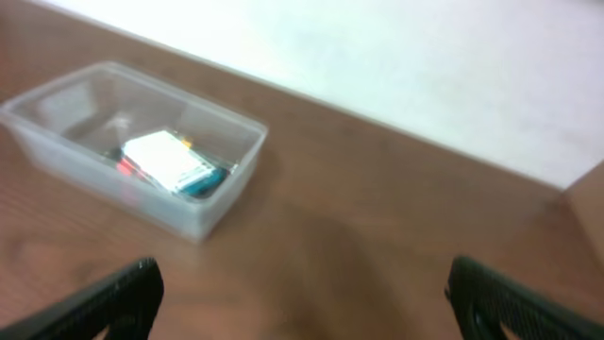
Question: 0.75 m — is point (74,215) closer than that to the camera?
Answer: Yes.

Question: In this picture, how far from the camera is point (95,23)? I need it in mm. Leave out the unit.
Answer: 803

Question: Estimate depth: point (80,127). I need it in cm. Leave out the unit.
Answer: 50.1

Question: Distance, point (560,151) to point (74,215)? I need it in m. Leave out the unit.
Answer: 0.929

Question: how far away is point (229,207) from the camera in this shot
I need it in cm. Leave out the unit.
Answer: 48.1

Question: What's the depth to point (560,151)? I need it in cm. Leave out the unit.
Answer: 67.3

